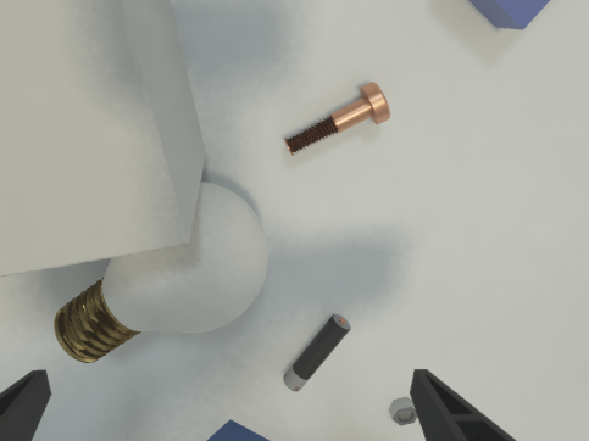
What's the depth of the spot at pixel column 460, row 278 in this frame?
About 21.4 cm

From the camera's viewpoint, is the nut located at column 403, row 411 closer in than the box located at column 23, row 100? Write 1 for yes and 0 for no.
0

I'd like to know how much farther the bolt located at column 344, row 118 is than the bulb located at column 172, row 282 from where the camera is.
About 2.8 cm

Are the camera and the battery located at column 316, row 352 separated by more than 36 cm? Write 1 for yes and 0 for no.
0

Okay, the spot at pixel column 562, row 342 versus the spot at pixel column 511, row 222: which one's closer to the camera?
The spot at pixel column 511, row 222

